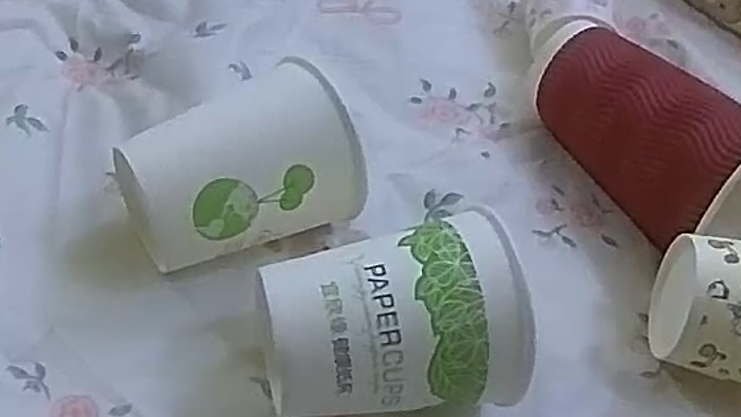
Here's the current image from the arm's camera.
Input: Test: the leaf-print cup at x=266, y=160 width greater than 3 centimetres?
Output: Yes.
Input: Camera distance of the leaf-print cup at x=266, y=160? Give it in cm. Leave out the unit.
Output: 29.7
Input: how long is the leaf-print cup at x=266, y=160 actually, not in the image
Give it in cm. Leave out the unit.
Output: 8.9
